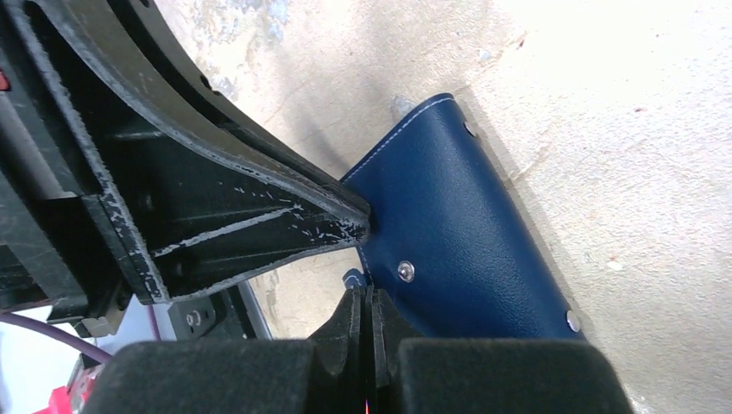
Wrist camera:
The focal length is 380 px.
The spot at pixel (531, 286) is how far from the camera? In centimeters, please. I'd estimate 12.1 cm.
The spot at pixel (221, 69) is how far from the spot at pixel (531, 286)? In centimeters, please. Best guess: 24.8 cm.
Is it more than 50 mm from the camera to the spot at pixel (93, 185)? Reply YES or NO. YES
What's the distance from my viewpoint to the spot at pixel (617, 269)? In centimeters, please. I'd estimate 11.6 cm.
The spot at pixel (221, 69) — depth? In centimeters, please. Approximately 26.4 cm.
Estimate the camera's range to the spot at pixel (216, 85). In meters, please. It's 0.271 m away.
